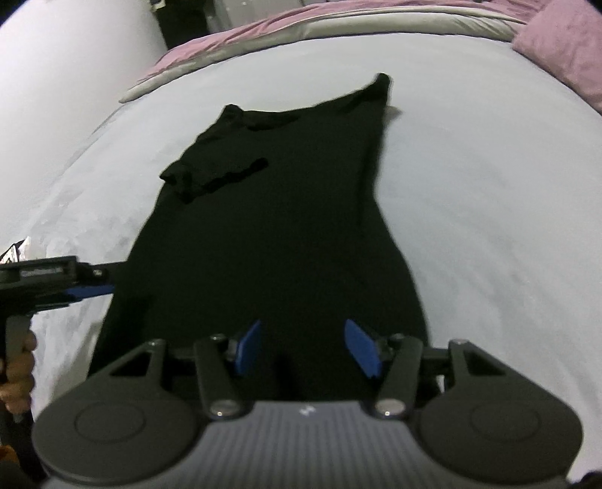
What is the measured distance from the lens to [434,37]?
0.546 metres

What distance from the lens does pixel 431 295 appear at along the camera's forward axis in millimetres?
180

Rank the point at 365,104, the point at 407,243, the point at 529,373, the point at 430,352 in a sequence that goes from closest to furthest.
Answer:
the point at 430,352 → the point at 529,373 → the point at 407,243 → the point at 365,104

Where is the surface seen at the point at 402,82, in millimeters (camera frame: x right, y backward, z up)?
(162, -381, 295)

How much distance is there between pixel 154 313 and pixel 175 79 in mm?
1197

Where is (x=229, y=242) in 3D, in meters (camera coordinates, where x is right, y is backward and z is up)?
(-0.071, -0.253, 0.014)

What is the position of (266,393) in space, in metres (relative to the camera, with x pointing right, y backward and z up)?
(-0.023, -0.150, -0.080)

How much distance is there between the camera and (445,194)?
22.7cm

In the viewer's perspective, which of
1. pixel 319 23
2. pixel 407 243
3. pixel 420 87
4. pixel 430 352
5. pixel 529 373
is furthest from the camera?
pixel 319 23

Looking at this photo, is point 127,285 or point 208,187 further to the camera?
point 208,187

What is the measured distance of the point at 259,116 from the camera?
38.4cm

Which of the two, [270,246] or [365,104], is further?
[365,104]

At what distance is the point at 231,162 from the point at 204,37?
1.465 meters

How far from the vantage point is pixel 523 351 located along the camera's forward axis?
13.6 centimetres

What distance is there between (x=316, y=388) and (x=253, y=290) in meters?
0.096

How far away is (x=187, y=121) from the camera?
1.668ft

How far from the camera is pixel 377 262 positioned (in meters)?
0.200

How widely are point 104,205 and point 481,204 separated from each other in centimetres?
56.0

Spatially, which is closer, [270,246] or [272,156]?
[270,246]

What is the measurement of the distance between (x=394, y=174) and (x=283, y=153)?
13.5 centimetres

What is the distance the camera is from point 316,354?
0.512 ft

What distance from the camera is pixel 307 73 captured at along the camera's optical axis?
495mm

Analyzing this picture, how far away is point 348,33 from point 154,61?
78.43 inches
